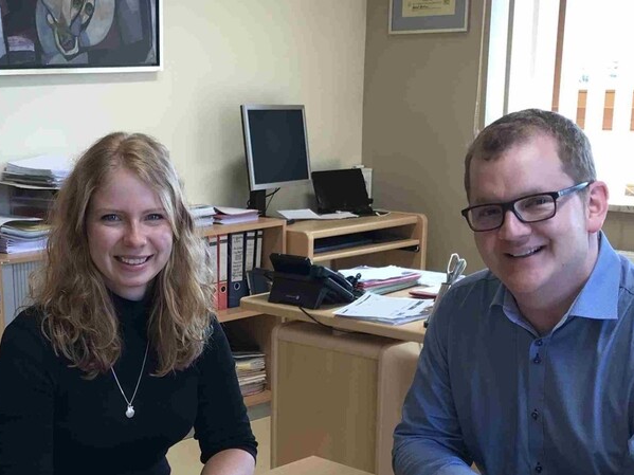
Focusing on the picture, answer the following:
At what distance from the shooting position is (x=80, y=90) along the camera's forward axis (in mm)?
3394

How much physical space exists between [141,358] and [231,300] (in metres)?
2.03

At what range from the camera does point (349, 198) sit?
4310 mm

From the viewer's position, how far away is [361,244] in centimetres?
407

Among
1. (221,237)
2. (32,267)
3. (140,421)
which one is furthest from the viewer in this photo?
(221,237)

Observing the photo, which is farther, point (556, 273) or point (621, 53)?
point (621, 53)

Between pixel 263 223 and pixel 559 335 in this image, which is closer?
pixel 559 335

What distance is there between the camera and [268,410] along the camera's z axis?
385cm

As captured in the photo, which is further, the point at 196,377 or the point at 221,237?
the point at 221,237

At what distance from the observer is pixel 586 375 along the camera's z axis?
1.30 meters

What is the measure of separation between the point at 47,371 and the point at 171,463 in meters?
1.84

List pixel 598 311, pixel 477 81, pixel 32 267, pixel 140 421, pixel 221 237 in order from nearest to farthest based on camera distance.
pixel 598 311
pixel 140 421
pixel 32 267
pixel 221 237
pixel 477 81

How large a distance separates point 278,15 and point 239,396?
9.00 ft

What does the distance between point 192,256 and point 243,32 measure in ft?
8.16

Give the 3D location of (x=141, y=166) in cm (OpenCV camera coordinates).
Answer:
(-31, -13, 158)

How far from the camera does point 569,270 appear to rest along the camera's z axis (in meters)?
1.31

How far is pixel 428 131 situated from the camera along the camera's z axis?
446 centimetres

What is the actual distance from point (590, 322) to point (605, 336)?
0.03 meters

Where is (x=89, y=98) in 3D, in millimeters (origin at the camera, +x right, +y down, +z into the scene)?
(-880, -537, 3423)

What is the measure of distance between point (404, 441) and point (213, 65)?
106 inches

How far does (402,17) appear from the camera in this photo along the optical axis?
176 inches

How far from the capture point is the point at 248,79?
13.2 feet

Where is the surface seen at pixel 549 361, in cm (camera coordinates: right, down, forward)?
(36, 19, 133)
